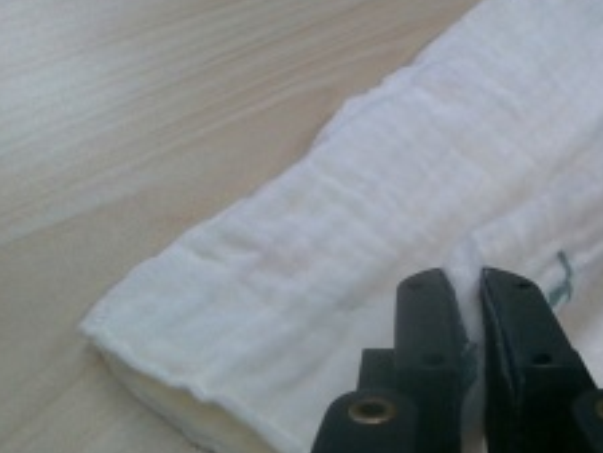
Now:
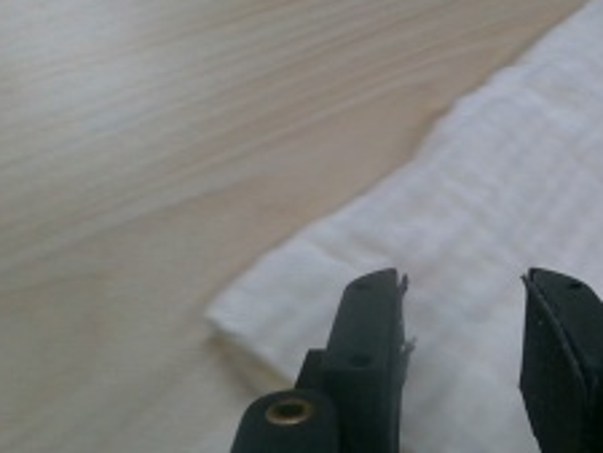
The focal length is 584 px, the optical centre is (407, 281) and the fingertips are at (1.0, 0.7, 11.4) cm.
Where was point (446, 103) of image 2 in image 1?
[337, 105]
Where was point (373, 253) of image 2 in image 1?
[244, 250]
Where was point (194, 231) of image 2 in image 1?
[73, 244]
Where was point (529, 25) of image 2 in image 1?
[432, 26]
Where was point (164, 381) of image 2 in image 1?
[41, 396]
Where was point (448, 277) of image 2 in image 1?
[320, 268]
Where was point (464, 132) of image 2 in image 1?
[346, 130]
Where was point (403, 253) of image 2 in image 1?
[273, 248]
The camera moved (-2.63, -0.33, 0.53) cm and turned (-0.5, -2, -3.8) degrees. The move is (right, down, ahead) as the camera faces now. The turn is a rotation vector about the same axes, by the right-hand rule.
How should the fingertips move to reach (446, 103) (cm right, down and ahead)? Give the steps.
Match in image 1: (337, 105)
Lens distortion: small
Without the rotation = (337, 105) rotated by (0.5, 2, 3.8) degrees = (369, 96)
Shift in x = 369 − 446 = -77 px
Pixels from centre = 369 − 407 = -38 px
Depth = (focal length × move right − pixels from centre × move ahead) ÷ shift = (584 × (-2.63) − (-38) × 0.53) ÷ (-77) = (-1535.92 − (-20.14)) ÷ (-77) = -1515.78 ÷ (-77) = 19.7 cm
Right of the camera = (x − centre x) × depth ÷ focal length = (446 − 407) × 19.7 ÷ 584 = 1.3 cm
Down from the camera = (y − centre y) × depth ÷ focal length = (103 − 281) × 19.7 ÷ 584 = -6.0 cm
Offset = (right, down, depth) − fingertips = (1.3, -6.0, 19.7) − (1.0, 0.7, 11.4) = (0.3, -6.7, 8.3) cm
Between the fingers? no
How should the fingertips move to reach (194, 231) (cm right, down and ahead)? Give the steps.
Match in image 1: (73, 244)
Lens distortion: small
Without the rotation = (73, 244) rotated by (0.5, 2, 3.8) degrees = (103, 219)
Shift in x = 103 − 194 = -91 px
Pixels from centre = 103 − 407 = -304 px
Depth = (focal length × move right − pixels from centre × move ahead) ÷ shift = (584 × (-2.63) − (-304) × 0.53) ÷ (-91) = (-1535.92 − (-161.12)) ÷ (-91) = -1374.8 ÷ (-91) = 15.1 cm
Right of the camera = (x − centre x) × depth ÷ focal length = (194 − 407) × 15.1 ÷ 584 = -5.5 cm
Down from the camera = (y − centre y) × depth ÷ focal length = (231 − 281) × 15.1 ÷ 584 = -1.3 cm
Offset = (right, down, depth) − fingertips = (-5.5, -1.3, 15.1) − (1.0, 0.7, 11.4) = (-6.5, -2.0, 3.7) cm
Between the fingers? no
